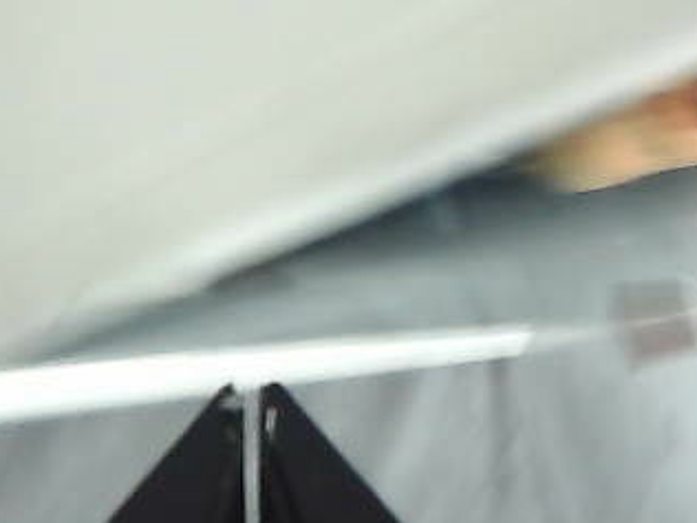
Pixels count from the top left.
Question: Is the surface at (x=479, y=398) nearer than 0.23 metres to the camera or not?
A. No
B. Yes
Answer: A

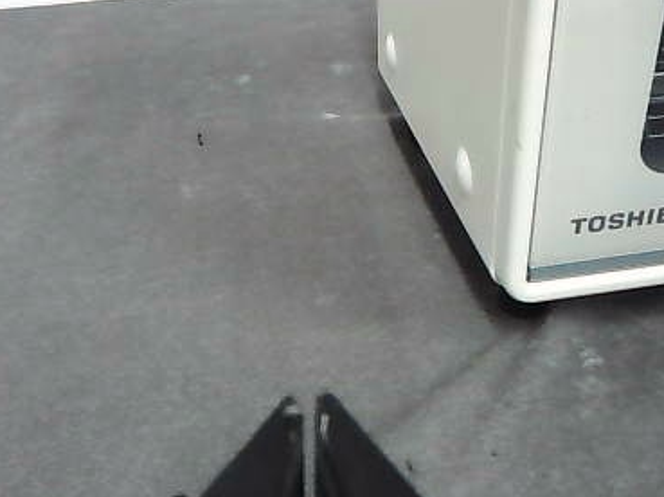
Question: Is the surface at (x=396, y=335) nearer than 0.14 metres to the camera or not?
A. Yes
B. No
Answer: B

